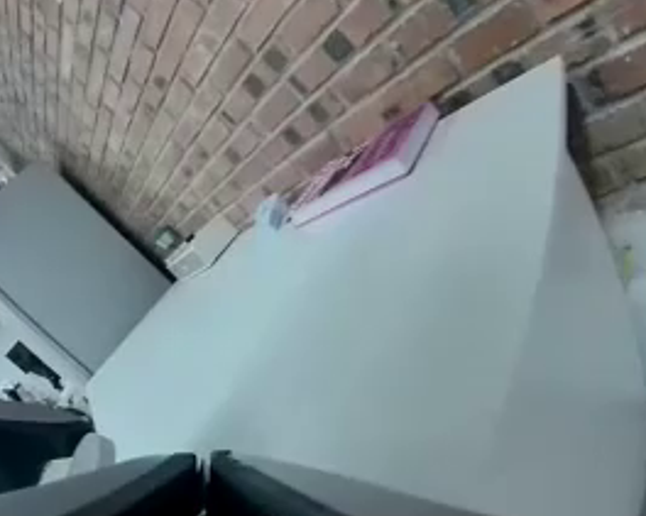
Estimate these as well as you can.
From the camera's point of view, which is nearer: the spot at pixel <160, 260> or the spot at pixel <138, 64>? Answer in a sentence.
It's the spot at pixel <138, 64>.
Is the separation between the spot at pixel <436, 130> and the camera under 40 centimeters?
no
Give the depth of the spot at pixel <72, 350> relative to the camera. Measure in centimetres. Tell me briefly.
Roughly 110.1 centimeters.
How long would a straight line from the spot at pixel <138, 64> to the spot at pixel <84, 204> be, in centimetres? Tell me briefly.
78.9 centimeters or so.
Okay, the spot at pixel <529, 111> versus the spot at pixel <84, 204>: which one's closer to the camera? Tell me briefly.
Looks like the spot at pixel <529, 111>.
Can you tell how far the spot at pixel <233, 79> is from the camera, in centimetres? Answer in a sentence.
It's roughly 65.4 centimeters from the lens.
How far is it from the spot at pixel <160, 260> over to the spot at pixel <529, 111>, in centimetres? Tell me briefly.
approx 143.5 centimeters
